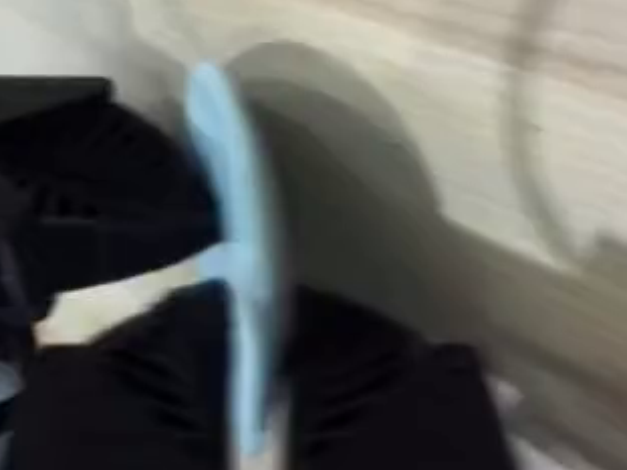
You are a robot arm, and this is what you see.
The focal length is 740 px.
Can you see whether the spot at (41, 251) or the spot at (557, 168) is farther from the camera?
=> The spot at (41, 251) is farther.
How far back from the spot at (555, 218) is the spot at (327, 261) along the optical axis? In centimeters, please.
=> by 6.1 centimetres
Between the spot at (394, 237) and the spot at (327, 261), what's the distance? In centimeters, please.
=> I'd say 3.1 centimetres.
Please estimate how far the spot at (555, 218) lies from the spot at (400, 235). In centimeters, please.
=> I'd say 4.7 centimetres.
depth from camera for the spot at (394, 237)
In centimeters, please.
=> The depth is 20.6 centimetres.
What's the depth to the spot at (400, 235)? In centimeters, please.
=> I'd estimate 20.5 centimetres.
Give me the depth of the spot at (119, 239). In centimeters, please.
=> That's 21.1 centimetres.
